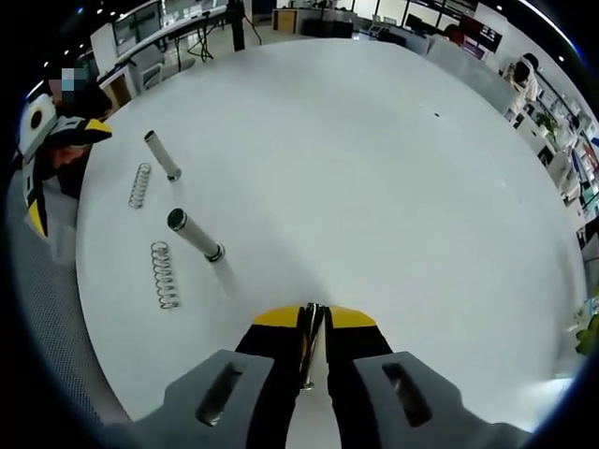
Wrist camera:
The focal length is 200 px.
How far into the scene is the spot at (433, 309), counting from the camera?
Approximately 12.4 cm.
Between the spot at (445, 174) and the spot at (291, 325), how far is it?
Approximately 23.0 cm.
Could you check if the spot at (259, 138) is closer to the camera than 9 cm? Reply YES or NO.
NO.
How distant is the spot at (456, 199) from the spot at (424, 166)?
Approximately 5.4 cm.
what's the real distance the spot at (435, 233) to the spot at (259, 138)
Approximately 19.9 cm.
